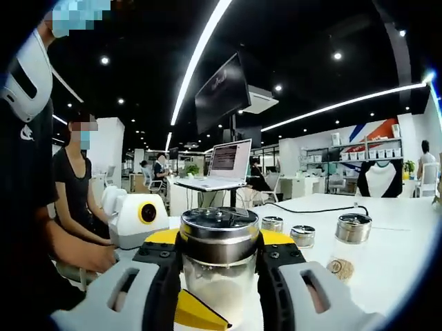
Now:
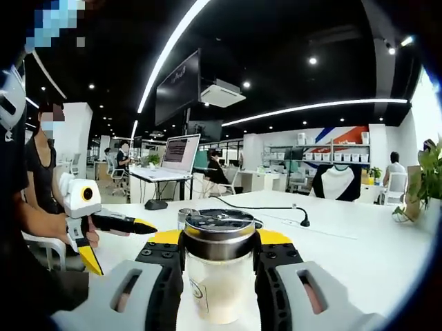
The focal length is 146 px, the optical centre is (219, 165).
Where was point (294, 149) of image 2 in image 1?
[331, 151]
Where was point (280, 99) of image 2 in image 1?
[311, 100]
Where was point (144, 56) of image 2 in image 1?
[171, 69]
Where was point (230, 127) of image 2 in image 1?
[265, 133]
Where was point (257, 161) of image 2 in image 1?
[295, 166]
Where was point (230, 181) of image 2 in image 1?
[272, 187]
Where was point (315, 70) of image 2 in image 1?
[340, 65]
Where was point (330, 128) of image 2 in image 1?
[362, 125]
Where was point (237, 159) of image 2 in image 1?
[274, 165]
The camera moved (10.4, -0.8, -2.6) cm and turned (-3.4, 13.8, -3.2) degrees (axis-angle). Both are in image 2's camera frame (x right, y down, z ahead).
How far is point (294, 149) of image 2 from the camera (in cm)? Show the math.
In image 1: (331, 151)
Lens distortion: too large to triangulate
Depth by eye ≈ 346.6 cm
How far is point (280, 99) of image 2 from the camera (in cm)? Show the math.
In image 1: (311, 100)
Lens distortion: too large to triangulate
Depth by eye ≈ 361.3 cm
